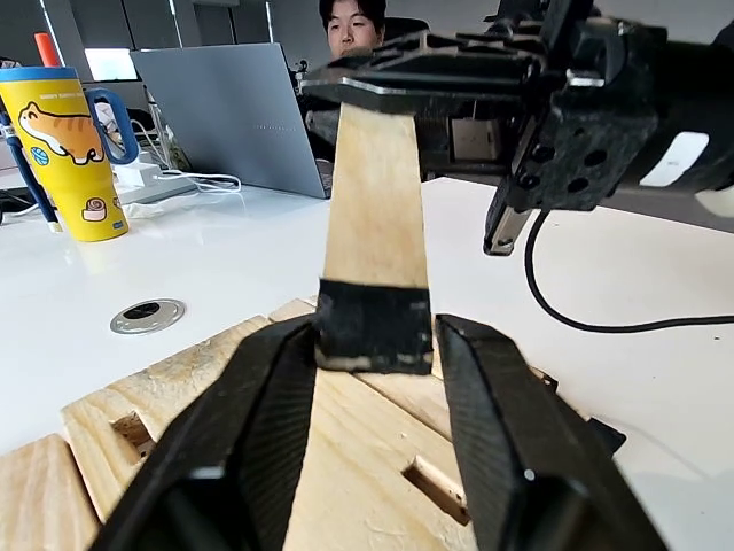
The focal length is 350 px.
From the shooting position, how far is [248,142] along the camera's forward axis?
0.618m

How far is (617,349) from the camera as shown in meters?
0.273

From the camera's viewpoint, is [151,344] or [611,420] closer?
[611,420]

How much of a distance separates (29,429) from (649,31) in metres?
0.362

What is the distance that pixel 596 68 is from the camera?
11.7 cm

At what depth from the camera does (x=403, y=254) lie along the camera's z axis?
99mm

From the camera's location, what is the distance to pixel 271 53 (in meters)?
0.471

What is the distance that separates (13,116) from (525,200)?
566mm

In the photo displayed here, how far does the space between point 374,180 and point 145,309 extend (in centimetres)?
30.1

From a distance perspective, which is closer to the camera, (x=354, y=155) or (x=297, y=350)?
(x=297, y=350)

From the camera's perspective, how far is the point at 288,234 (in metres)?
0.485

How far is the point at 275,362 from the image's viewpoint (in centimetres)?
6.8

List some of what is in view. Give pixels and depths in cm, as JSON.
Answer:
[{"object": "leg", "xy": [374, 195], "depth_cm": 10.8}]

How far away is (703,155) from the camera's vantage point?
12.8cm

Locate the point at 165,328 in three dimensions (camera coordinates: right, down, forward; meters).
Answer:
(-0.180, 0.025, 0.300)

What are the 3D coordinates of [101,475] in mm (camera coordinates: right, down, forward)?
(-129, 83, 163)

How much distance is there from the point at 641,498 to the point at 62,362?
1.282 feet

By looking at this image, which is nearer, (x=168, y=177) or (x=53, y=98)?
(x=53, y=98)
